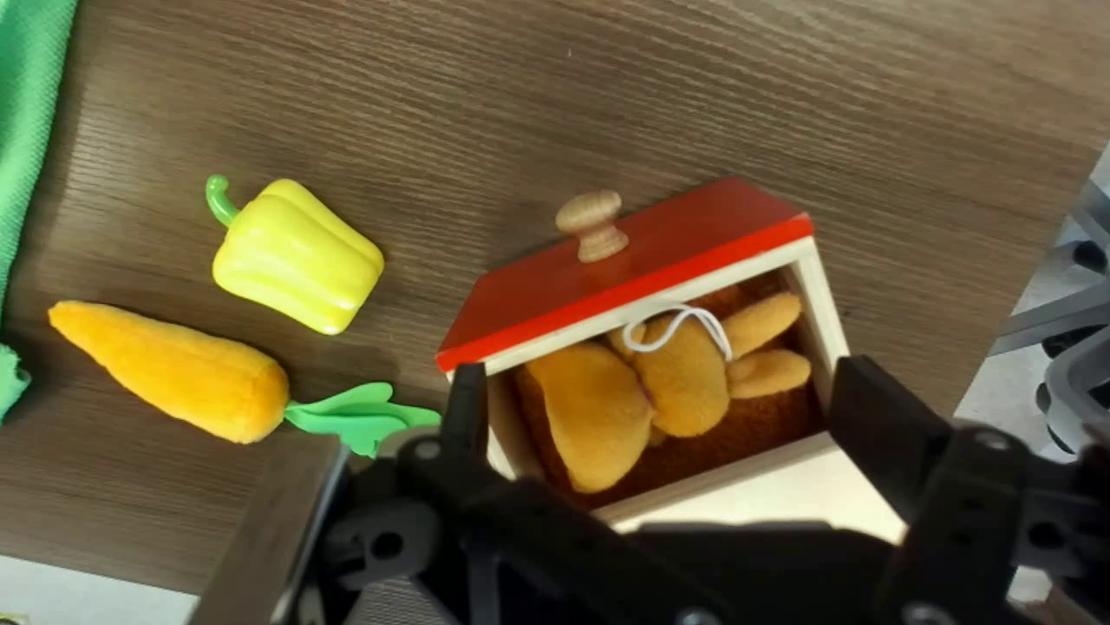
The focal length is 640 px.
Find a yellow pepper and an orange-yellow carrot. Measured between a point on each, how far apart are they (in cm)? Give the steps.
Yellow pepper: pixel (295, 263), depth ≈ 25.3 cm
Orange-yellow carrot: pixel (210, 380), depth ≈ 28.1 cm
Gap in the image plane ≈ 6.9 cm
Depth gap = 28.1 − 25.3 = 2.8 cm
Straight-line distance = √(gap in the image plane² + depth gap²) = √(6.9² + 2.8²) = 7.4 cm
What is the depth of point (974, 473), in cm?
9.9
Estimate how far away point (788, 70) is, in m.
0.252
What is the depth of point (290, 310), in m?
0.261
